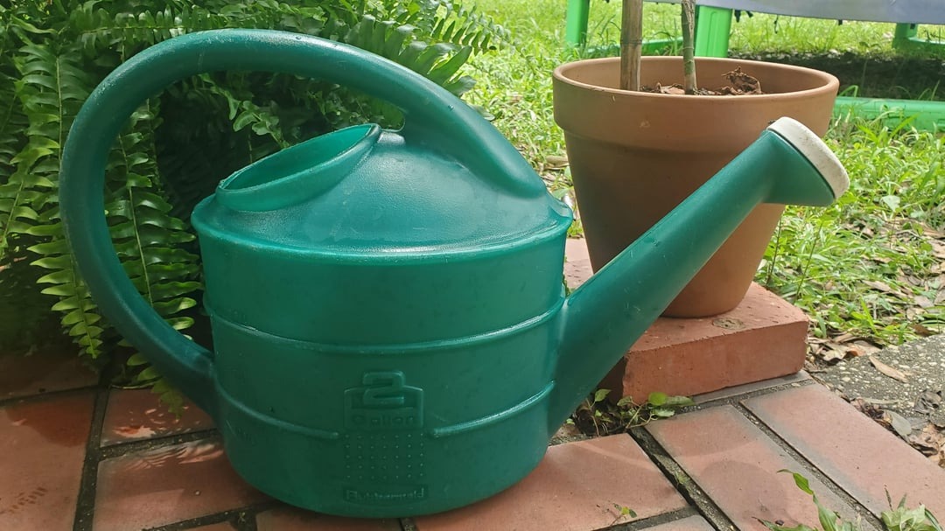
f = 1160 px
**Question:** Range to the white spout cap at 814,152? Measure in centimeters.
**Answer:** 87.6

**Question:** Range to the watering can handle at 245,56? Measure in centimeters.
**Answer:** 79.6

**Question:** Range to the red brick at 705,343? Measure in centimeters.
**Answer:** 109.2

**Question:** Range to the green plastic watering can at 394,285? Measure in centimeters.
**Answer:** 80.7

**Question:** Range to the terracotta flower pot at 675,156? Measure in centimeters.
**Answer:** 103.8

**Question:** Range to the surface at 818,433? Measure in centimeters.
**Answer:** 104.5

